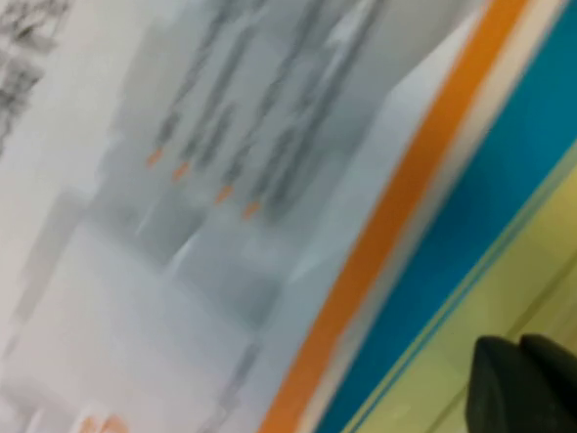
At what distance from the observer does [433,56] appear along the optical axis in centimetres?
14.0

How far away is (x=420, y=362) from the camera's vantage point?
0.137m

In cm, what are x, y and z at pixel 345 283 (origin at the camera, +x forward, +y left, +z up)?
(14.5, -1.4, -1.7)

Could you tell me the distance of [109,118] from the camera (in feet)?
0.516

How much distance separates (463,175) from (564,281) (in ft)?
0.104

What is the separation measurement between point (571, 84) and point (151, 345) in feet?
0.392

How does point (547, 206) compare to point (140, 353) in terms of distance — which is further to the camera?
point (140, 353)

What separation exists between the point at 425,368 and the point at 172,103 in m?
0.090

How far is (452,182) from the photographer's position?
13.9 centimetres

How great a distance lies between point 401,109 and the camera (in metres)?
0.142

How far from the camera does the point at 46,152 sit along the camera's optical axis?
0.531ft

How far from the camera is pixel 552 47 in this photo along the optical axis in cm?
13.3

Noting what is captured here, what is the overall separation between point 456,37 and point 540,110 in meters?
0.026

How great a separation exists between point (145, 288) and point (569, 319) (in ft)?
0.334

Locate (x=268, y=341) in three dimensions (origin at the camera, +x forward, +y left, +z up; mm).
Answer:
(149, 5, -32)

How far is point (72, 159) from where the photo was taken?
0.525ft

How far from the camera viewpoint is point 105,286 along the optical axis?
0.160 metres

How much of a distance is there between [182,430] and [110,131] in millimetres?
81

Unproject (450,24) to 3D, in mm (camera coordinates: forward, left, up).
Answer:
(139, -37, 44)
